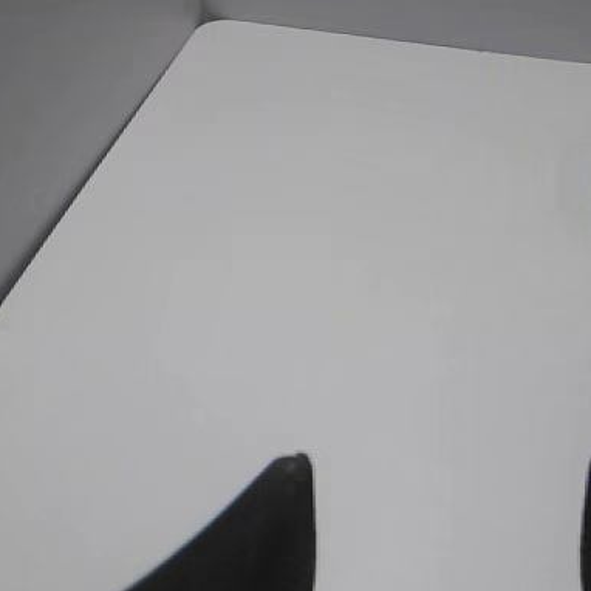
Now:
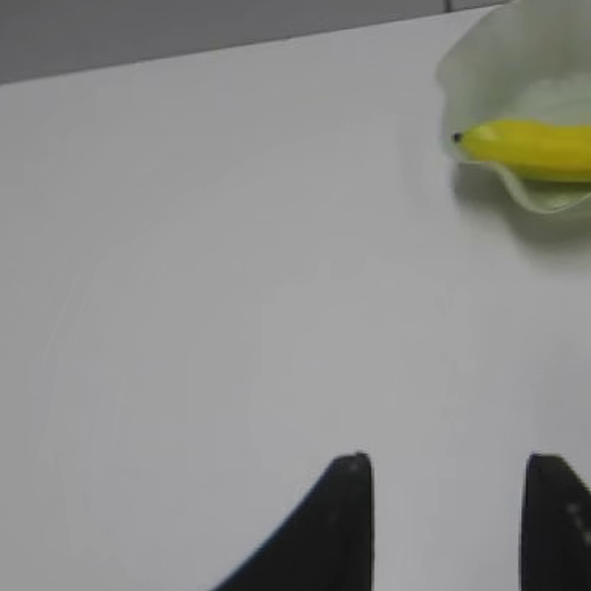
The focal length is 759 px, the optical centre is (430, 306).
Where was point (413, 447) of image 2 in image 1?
[521, 393]
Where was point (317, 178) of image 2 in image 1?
[483, 164]
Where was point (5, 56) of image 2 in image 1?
[245, 1]
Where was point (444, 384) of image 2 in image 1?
[560, 352]
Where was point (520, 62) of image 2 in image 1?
out of view
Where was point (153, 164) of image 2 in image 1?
[345, 117]
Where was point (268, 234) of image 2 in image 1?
[430, 195]
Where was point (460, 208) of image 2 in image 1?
out of view
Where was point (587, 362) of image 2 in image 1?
out of view
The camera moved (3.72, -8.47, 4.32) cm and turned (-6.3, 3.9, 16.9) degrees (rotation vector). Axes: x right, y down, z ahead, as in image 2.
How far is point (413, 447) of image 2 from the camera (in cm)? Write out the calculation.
Same point in image 1: (521, 393)
Lens distortion: small
Corrected for the turn = (521, 393) rotated by (6.3, -3.9, -16.9) degrees = (478, 288)
Disparity in y = 288 − 447 = -159 px
Pixels from centre = 288 − 306 = -18 px
Depth = (focal length × move down − pixels from centre × move ahead) / disparity = (759 × (-8.47) − (-18) × 4.32) / (-159) = (-6428.73 − (-77.76)) / (-159) = -6350.97 / (-159) = 39.9 cm
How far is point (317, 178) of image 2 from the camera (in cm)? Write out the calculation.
Same point in image 1: (483, 164)
Lens distortion: small
Corrected for the turn = (483, 164) rotated by (6.3, -3.9, -16.9) degrees = (376, 75)
Disparity in y = 75 − 178 = -103 px
Pixels from centre = 75 − 306 = -231 px
Depth = (focal length × move down − pixels from centre × move ahead) / disparity = (759 × (-8.47) − (-231) × 4.32) / (-103) = (-6428.73 − (-997.92)) / (-103) = -5430.81 / (-103) = 52.7 cm
